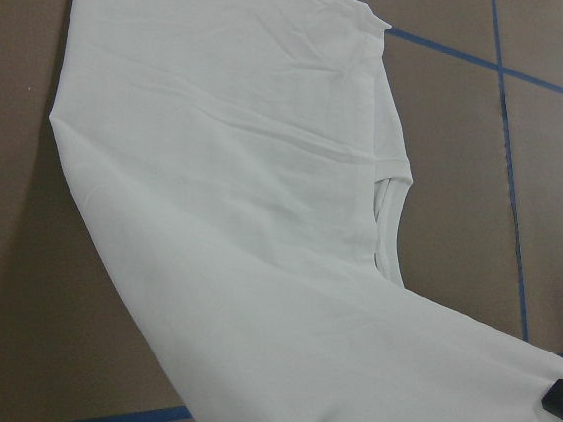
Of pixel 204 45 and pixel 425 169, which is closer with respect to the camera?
pixel 204 45

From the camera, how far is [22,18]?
1.095ft

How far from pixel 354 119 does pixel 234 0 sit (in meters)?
0.168

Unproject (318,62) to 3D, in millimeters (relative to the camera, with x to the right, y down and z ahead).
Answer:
(38, -153, 475)

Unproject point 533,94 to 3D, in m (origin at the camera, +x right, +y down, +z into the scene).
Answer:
(0.372, -0.171, 0.690)

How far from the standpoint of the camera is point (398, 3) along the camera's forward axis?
1.851 feet

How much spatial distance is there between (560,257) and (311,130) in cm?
44.1

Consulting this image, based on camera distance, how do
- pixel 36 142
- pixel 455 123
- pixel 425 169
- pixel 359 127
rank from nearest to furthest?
pixel 36 142 < pixel 359 127 < pixel 425 169 < pixel 455 123

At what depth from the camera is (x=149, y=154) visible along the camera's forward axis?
0.366m

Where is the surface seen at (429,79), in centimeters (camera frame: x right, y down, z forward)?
(18.1, -16.1, 57.1)

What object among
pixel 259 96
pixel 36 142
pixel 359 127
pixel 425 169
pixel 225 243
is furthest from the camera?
pixel 425 169

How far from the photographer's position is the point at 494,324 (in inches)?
22.16

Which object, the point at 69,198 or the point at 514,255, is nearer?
the point at 69,198

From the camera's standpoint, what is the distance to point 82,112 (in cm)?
34.4

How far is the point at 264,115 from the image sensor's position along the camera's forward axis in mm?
430

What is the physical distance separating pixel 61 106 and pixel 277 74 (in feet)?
0.653

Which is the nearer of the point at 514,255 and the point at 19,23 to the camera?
the point at 19,23

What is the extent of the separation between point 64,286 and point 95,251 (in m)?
0.032

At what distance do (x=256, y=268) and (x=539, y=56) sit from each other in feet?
1.962

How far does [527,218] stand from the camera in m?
0.632

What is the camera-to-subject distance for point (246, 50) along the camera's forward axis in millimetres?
429

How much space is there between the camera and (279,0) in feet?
1.515

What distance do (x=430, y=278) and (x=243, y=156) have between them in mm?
257
